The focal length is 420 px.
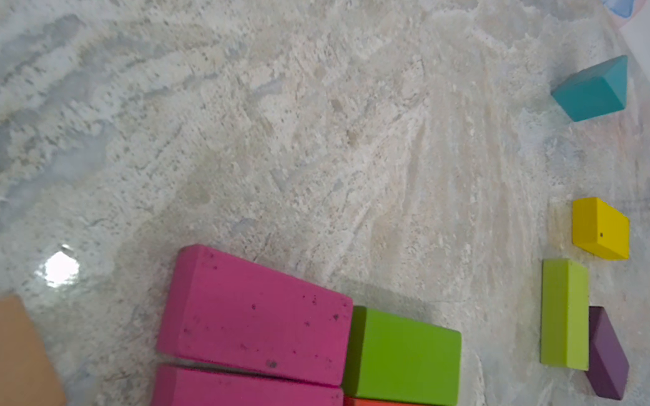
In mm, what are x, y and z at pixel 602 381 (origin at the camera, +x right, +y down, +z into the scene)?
(184, 113, 297)

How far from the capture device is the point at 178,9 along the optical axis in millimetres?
131

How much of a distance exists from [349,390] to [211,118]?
0.098 meters

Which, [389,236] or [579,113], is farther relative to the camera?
[579,113]

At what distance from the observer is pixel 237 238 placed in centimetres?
13.4

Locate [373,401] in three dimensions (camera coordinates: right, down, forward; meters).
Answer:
(0.016, 0.066, 0.146)

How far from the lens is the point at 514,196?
0.262 meters

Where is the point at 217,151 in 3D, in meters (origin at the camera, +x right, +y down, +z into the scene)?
(-0.035, -0.015, 0.133)

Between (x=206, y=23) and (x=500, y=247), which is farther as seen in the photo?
(x=500, y=247)

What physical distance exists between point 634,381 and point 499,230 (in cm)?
22.9

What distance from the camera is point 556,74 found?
32.3cm

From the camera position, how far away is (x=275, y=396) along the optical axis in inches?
4.68

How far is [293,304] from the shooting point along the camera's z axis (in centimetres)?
12.7

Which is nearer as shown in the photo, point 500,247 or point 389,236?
point 389,236

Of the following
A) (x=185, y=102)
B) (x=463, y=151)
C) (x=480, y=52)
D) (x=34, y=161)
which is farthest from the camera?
(x=480, y=52)

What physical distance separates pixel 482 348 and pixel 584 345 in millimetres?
87

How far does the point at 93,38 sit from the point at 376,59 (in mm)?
117

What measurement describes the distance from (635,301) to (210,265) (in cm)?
40.3

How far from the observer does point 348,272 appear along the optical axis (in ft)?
0.541

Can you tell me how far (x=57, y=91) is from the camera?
4.10 inches

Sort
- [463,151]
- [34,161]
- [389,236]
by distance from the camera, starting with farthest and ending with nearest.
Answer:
[463,151] → [389,236] → [34,161]

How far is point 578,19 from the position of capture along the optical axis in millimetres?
362

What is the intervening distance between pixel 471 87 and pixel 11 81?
0.703 ft
